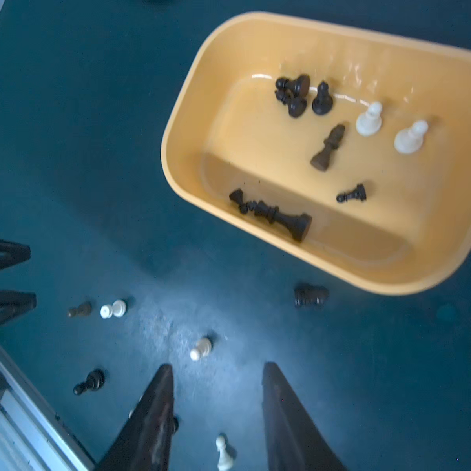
How far are the tips of the gripper jaws from the white pawn at pixel (201, 348), in m?
0.190 m
